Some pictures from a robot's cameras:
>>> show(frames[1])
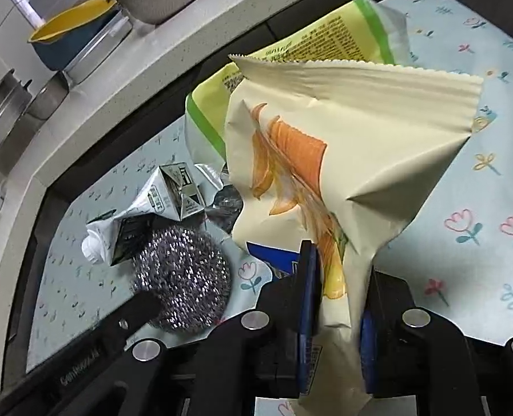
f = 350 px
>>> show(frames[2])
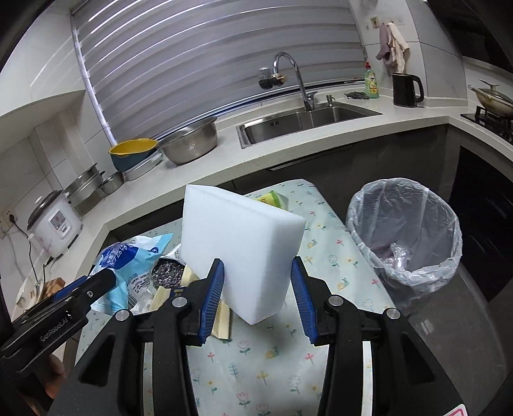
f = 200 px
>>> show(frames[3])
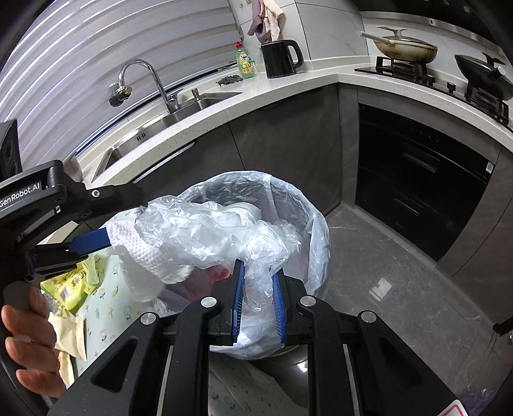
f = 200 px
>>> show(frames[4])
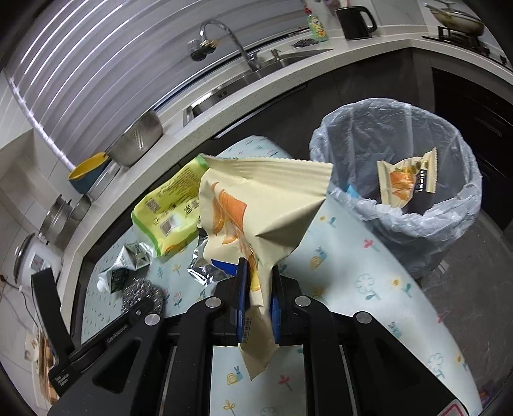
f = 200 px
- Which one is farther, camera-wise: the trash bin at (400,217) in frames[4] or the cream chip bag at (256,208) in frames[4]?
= trash bin
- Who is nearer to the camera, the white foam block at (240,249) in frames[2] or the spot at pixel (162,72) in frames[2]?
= white foam block at (240,249) in frames[2]
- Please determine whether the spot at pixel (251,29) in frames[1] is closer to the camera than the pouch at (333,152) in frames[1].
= No.
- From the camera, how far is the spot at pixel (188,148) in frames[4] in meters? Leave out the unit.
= 0.443
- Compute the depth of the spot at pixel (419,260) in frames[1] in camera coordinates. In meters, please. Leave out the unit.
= 0.167
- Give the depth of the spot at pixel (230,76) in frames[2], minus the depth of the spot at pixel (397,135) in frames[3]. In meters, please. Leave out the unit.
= 0.301
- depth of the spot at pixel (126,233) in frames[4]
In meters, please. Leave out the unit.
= 0.444
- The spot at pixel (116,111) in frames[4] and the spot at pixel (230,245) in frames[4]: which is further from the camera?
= spot at pixel (116,111) in frames[4]
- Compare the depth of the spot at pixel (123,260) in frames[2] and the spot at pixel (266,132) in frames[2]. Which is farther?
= spot at pixel (266,132) in frames[2]
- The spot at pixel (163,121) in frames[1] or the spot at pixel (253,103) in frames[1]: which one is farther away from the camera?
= spot at pixel (163,121) in frames[1]
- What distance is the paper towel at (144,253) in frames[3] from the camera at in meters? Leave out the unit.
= 0.124
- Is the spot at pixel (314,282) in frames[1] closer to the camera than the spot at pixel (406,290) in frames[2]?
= Yes.
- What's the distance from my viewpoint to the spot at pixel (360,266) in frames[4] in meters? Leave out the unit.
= 0.149
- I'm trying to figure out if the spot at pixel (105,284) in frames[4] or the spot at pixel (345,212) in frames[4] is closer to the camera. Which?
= spot at pixel (345,212) in frames[4]
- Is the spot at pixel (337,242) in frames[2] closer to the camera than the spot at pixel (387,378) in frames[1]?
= No.
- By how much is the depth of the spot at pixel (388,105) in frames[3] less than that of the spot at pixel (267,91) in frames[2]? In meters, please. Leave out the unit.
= 0.435
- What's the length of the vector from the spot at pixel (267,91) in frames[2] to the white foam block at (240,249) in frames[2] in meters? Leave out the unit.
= 1.102
